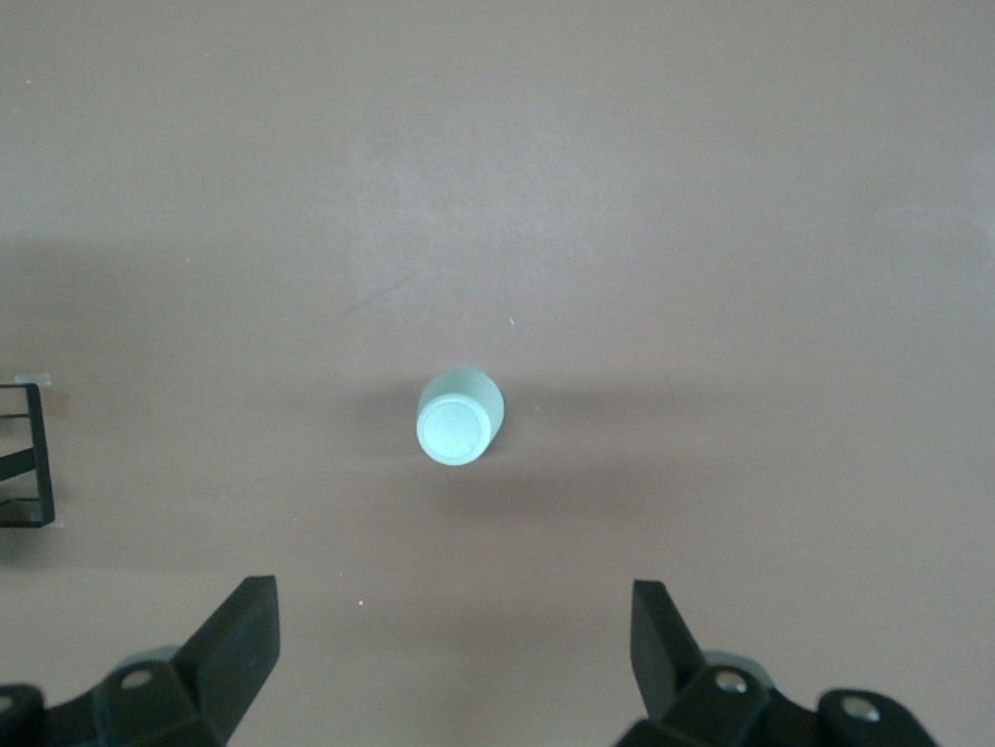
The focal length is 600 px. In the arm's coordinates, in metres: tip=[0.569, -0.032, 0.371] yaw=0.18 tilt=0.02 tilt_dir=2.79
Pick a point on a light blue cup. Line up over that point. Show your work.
Light blue cup: at (460, 408)
Going straight down, the gripper lands at: (489, 411)
Gap right in the picture ≈ -0.020 m
Gap up in the picture ≈ 0.005 m
Picture right, in the arm's axes = (cos(yaw), sin(yaw)) = (cos(0.18), sin(0.18)) = (0.984, 0.179)
Picture up, in the arm's axes = (-sin(yaw), cos(yaw)) = (-0.179, 0.984)
Move = gap right × picture right + gap up × picture up = -0.020 × (0.984, 0.179) + 0.005 × (-0.179, 0.984) = (-0.021, 0.001) m
Target = tip + move = (0.569, -0.032) + (-0.021, 0.001) = (0.548, -0.031) m
Length of the move = √((-0.021)² + 0.001²) = 0.021 m
Lined up to begin with (within 0.02 m)? 0.021 ≥ 0.02, so no
